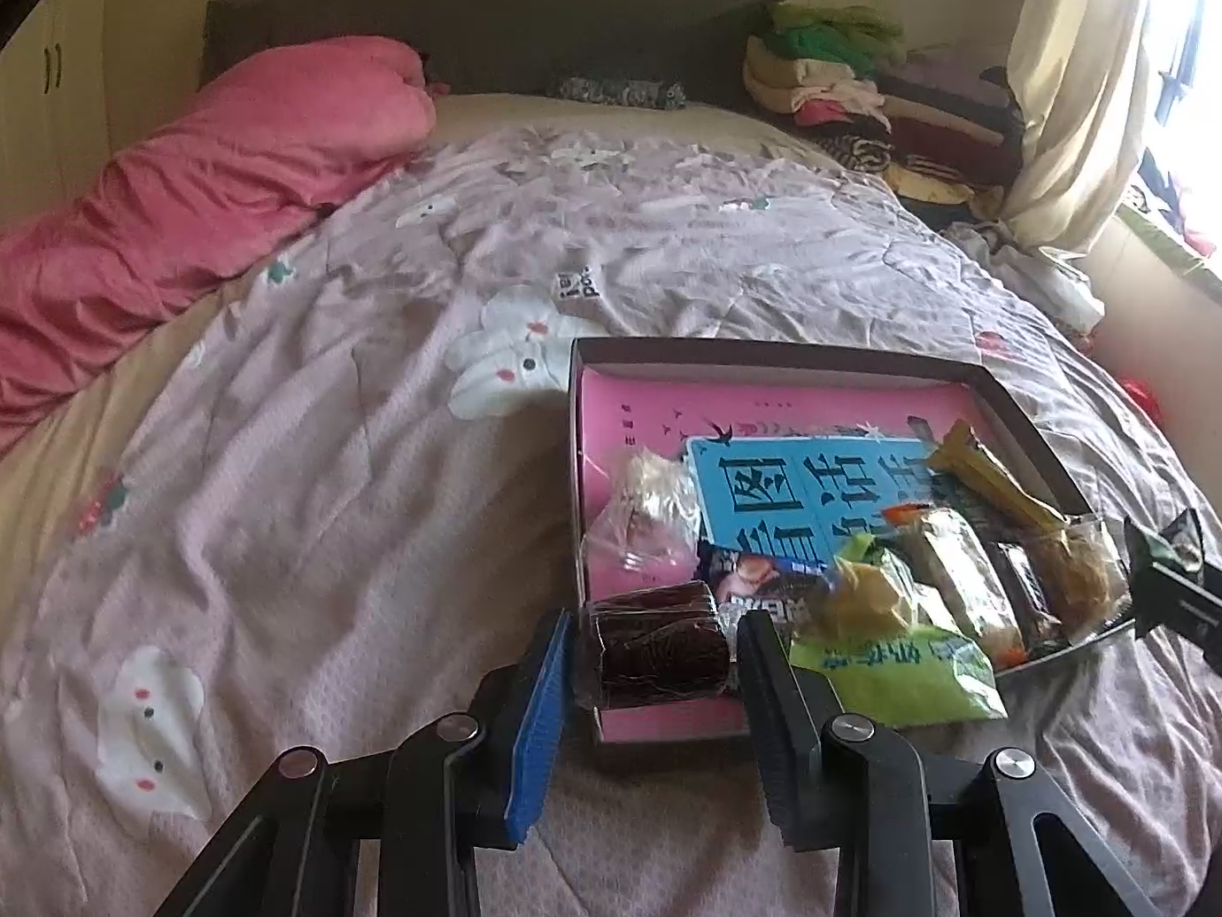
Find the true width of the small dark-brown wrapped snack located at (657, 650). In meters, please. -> 0.031
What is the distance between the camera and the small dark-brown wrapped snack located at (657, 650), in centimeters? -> 10.9
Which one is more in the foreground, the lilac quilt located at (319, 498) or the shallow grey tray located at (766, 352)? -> lilac quilt
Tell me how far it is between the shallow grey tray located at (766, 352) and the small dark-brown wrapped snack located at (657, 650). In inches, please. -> 10.2
